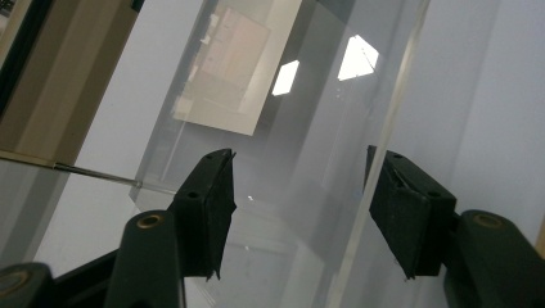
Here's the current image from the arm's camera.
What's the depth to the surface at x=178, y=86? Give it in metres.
Approx. 0.269 metres.

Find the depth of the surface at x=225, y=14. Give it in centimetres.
Approx. 25.0 centimetres.

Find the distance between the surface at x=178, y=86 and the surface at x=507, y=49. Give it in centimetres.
Approx. 24.5 centimetres.

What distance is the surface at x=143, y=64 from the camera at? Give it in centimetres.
Approx. 34.9 centimetres.

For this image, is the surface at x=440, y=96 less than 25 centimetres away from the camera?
Yes.

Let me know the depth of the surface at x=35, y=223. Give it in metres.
Approx. 1.174 metres.

